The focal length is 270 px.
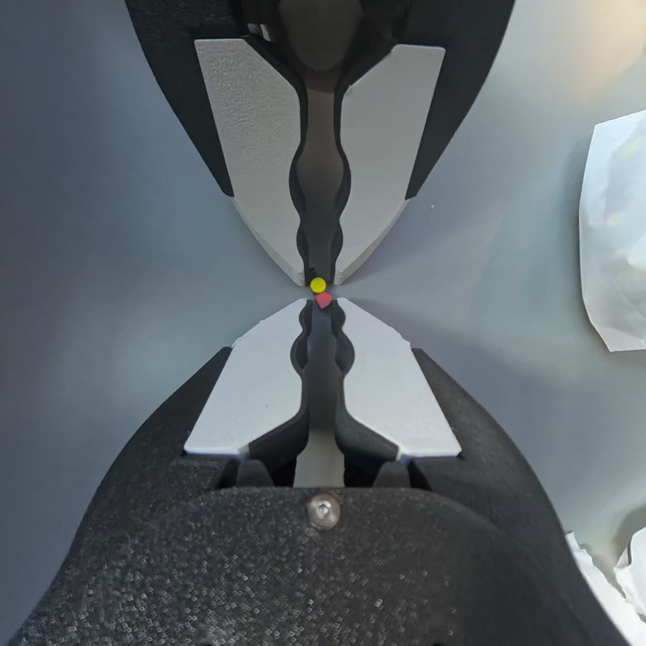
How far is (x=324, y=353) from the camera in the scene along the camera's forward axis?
0.481ft

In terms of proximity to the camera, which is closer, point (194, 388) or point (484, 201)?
point (194, 388)

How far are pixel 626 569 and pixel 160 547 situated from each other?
0.219 meters

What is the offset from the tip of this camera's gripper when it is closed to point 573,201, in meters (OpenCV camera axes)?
(0.152, -0.064, 0.020)

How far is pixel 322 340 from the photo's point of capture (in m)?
0.147

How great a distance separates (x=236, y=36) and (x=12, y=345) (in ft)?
0.545

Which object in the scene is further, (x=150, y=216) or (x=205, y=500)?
(x=150, y=216)

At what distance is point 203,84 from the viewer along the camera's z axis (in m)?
0.076

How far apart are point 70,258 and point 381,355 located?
0.159 metres

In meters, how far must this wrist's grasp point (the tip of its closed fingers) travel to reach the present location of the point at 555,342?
0.140

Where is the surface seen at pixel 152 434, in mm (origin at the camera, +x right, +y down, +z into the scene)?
(-41, 27, 66)

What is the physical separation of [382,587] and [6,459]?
185mm

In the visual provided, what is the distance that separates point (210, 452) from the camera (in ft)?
0.204

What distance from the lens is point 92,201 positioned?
13.8 cm

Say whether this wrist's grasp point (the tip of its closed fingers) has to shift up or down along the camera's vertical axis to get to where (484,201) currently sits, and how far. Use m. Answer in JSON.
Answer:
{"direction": "up", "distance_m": 0.061}

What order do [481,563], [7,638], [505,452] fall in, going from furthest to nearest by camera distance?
1. [7,638]
2. [505,452]
3. [481,563]

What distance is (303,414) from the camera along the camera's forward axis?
72mm

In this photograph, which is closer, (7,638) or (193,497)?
(193,497)

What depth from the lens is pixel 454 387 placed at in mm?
80

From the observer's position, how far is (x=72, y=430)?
0.437 feet

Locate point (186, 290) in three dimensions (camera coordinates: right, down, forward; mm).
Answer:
(-71, -17, 141)

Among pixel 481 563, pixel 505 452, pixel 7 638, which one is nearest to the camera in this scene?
pixel 481 563

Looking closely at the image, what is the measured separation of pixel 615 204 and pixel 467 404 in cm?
15.7

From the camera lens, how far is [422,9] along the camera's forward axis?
0.215 feet

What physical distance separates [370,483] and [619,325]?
158 mm

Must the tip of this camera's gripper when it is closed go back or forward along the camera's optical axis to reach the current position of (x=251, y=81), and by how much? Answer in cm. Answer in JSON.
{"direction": "back", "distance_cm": 6.8}

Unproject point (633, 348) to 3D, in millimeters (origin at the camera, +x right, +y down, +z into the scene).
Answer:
(169, 14, 147)
